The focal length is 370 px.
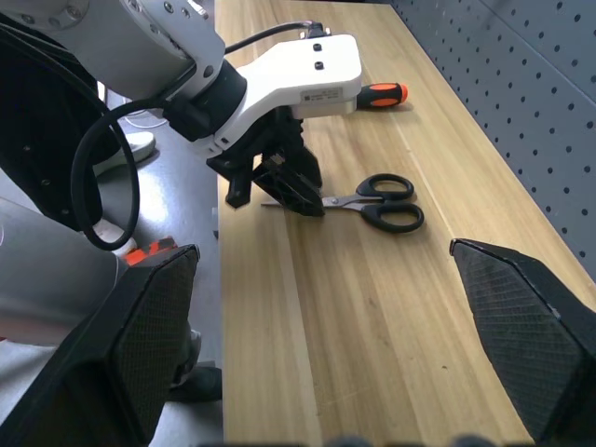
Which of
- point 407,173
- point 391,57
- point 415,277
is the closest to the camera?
point 415,277

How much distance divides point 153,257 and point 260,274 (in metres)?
0.214

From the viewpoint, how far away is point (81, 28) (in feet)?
0.567

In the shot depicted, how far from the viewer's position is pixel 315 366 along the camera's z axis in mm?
258

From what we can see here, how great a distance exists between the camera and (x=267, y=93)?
22.3 cm

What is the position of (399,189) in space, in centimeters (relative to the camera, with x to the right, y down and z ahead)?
(10.5, -3.6, 35.9)

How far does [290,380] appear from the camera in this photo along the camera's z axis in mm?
252

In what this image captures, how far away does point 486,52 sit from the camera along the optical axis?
40.5cm

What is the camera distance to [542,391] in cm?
6.8

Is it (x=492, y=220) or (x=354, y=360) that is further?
(x=492, y=220)

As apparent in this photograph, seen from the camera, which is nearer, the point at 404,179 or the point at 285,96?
the point at 285,96

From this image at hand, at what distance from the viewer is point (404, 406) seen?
0.242m

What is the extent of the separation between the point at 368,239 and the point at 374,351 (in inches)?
3.88

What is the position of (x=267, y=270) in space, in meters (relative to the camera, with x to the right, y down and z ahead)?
(-0.021, 0.036, 0.303)

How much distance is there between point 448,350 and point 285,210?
17.6 cm

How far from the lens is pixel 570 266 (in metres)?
0.312

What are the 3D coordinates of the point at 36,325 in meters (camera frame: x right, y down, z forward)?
(-0.192, 0.074, 0.271)

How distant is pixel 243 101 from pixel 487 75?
323 millimetres

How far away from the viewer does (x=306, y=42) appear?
0.795ft

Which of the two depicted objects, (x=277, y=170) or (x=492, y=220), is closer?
(x=277, y=170)

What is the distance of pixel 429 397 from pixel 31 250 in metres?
0.306

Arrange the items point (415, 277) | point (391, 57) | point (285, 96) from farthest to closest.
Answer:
1. point (391, 57)
2. point (415, 277)
3. point (285, 96)

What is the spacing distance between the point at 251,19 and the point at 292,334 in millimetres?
511
